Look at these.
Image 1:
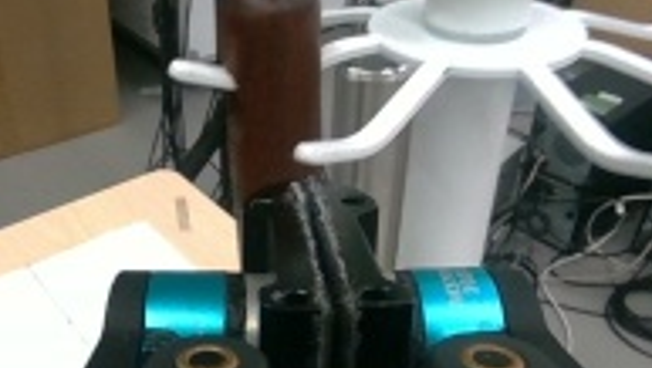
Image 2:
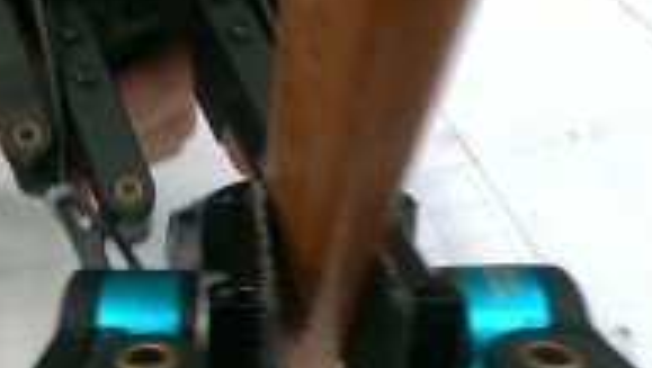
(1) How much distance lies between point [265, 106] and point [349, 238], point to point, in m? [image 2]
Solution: Approximately 0.09 m.
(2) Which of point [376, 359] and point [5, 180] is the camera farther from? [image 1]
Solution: It's point [5, 180].
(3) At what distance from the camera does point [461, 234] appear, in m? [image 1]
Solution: Point [461, 234] sits about 0.17 m away.
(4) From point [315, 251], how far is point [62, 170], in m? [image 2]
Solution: Somewhere around 0.08 m.
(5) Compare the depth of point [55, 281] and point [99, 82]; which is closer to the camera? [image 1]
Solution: I'd say point [55, 281].
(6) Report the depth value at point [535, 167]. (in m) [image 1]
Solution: 1.81 m.
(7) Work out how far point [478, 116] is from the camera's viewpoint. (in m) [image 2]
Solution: Roughly 0.38 m.
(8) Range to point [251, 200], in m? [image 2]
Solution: Roughly 0.10 m.
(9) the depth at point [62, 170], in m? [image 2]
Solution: That's 0.14 m.
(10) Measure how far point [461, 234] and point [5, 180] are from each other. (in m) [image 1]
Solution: My estimate is 2.00 m.
